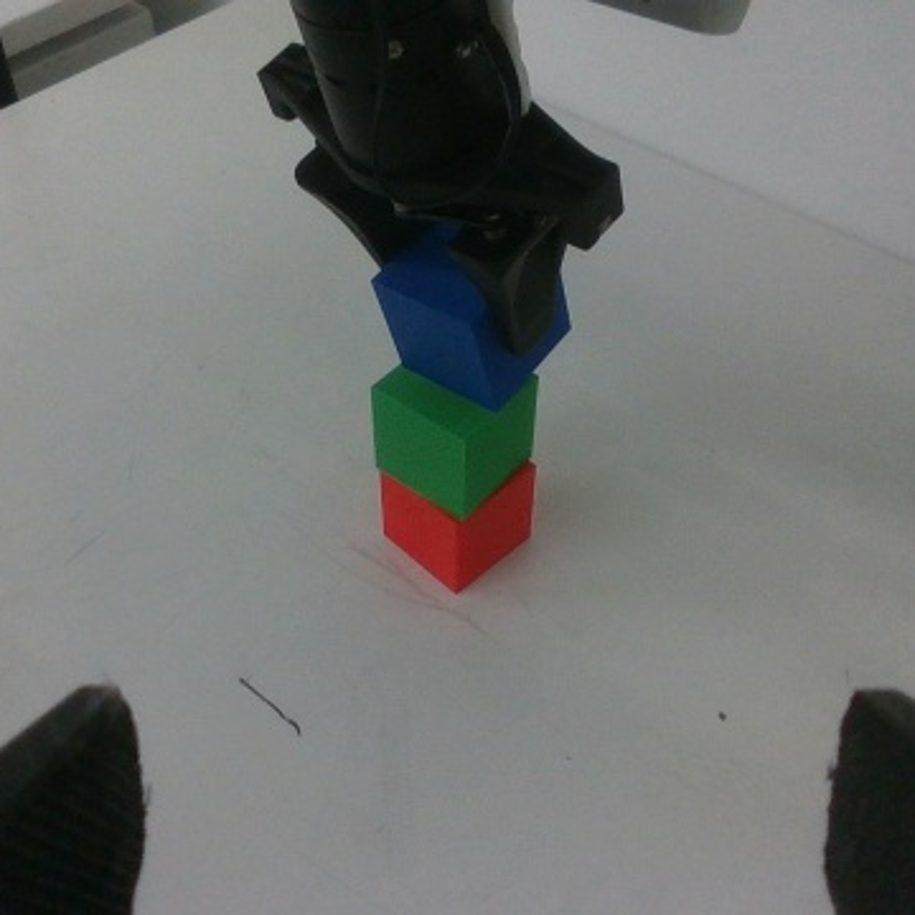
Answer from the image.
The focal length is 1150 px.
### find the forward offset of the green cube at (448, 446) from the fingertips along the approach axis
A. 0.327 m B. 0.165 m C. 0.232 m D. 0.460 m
A

